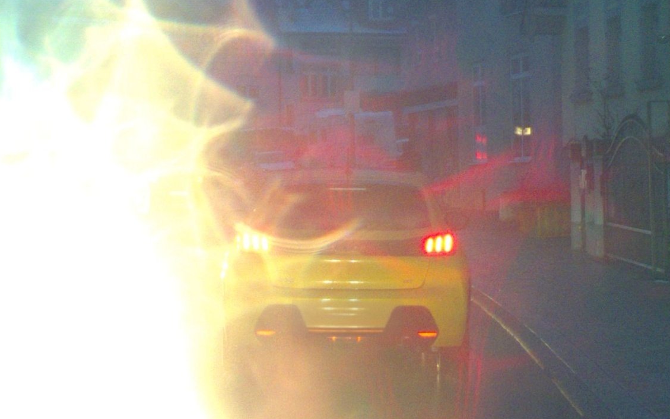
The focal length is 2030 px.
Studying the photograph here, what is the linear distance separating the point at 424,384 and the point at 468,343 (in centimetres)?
40

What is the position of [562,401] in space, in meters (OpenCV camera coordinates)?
(1.47, 1.23, 13.11)

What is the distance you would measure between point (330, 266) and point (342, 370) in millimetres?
661

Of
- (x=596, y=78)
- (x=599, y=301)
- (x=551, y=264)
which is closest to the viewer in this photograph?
(x=599, y=301)

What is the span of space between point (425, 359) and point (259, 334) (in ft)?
3.55

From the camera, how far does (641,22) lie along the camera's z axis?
106 feet

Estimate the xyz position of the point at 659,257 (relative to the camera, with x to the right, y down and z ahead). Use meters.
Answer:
(3.93, 0.58, 24.57)

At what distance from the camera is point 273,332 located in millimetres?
13061

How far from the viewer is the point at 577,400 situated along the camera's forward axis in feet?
42.0

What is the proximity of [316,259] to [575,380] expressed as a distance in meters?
1.96

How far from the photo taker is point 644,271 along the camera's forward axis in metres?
25.2

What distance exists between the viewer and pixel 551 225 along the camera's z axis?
1312 inches

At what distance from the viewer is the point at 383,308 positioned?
42.8 feet

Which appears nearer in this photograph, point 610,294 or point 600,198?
point 610,294

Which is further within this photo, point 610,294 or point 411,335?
point 610,294

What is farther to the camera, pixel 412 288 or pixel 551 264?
pixel 551 264

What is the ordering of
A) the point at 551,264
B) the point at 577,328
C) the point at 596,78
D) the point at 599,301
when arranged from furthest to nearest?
the point at 596,78, the point at 551,264, the point at 599,301, the point at 577,328

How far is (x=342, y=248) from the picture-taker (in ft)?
43.1

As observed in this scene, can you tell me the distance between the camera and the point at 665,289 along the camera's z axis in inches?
828

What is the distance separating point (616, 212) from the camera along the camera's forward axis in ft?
89.3

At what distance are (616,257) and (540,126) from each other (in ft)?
62.0

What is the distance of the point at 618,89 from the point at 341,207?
21518 millimetres

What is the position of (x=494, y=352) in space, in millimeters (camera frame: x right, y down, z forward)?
(1026, 914, 13059)
